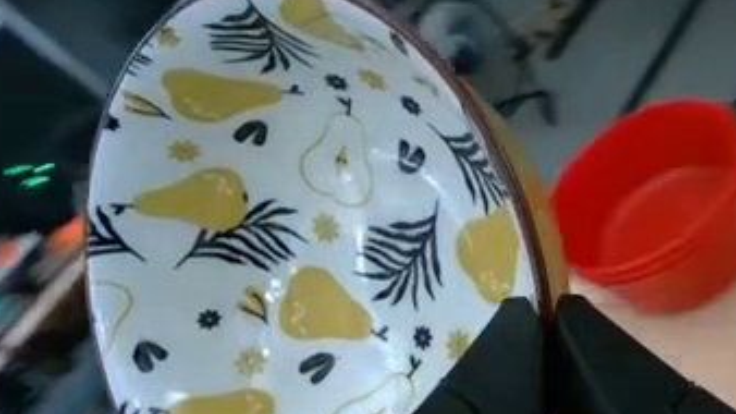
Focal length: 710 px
Distance, pixel 373,236 to pixel 96,286? Use cm. Tell me briefly.
=> The 3D distance between pixel 373,236 and pixel 96,286 comes to 6.8cm.
how far away is pixel 536,70 from the camera in this shot
Use cm. Tell me briefly.
=> Pixel 536,70 is at a depth of 302.1cm.
Of pixel 42,42 and pixel 584,408, which has the smaller depth? Tell me briefly.
=> Of pixel 42,42 and pixel 584,408, the lower depth value goes to pixel 584,408.
Tell me if pixel 512,367 is nearer to the camera than 13cm. (Y/N)
=> Y
Now find how far pixel 42,42 is from pixel 584,408. Use cm. Tell me briefly.
=> The vector from pixel 584,408 to pixel 42,42 has a length of 366.7cm.
I want to know how far pixel 373,236 is from the camera. Use cm. Tell me briefly.
=> Pixel 373,236 is at a depth of 16.1cm.
What's the camera's distance to pixel 96,286? Use cm. Tell me briefly.
=> Pixel 96,286 sits 17.6cm from the camera.
Estimate how far from the lens pixel 345,384 is. Use cm. Tell me briefly.
=> From the viewpoint of this photo, pixel 345,384 is 16.1cm away.
